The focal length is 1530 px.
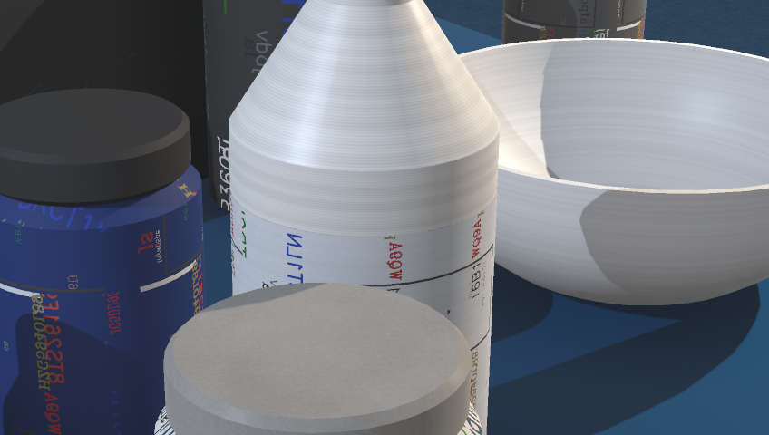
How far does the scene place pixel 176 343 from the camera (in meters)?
0.323

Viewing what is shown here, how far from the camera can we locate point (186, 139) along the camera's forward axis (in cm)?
43.6

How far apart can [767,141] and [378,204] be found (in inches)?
11.96

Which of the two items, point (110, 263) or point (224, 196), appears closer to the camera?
point (110, 263)

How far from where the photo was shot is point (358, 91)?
0.360 meters

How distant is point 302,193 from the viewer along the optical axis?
0.363m

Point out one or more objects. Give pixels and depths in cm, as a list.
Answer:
- bowl (634, 142): 64.5 cm

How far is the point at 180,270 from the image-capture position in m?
0.438

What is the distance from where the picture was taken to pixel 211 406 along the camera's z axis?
0.301 meters

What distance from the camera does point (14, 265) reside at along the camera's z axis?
424 mm

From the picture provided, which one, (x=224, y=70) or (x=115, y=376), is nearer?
(x=115, y=376)

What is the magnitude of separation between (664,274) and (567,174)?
135 mm

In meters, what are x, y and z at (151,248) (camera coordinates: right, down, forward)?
(-0.065, 0.009, 0.427)

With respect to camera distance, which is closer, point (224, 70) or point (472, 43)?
point (224, 70)

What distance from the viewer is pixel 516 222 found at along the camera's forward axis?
20.17 inches

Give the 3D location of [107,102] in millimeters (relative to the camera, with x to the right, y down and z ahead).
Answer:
(-82, -34, 452)

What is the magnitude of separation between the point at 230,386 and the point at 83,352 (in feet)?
0.445

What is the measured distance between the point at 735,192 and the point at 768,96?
14.5 cm
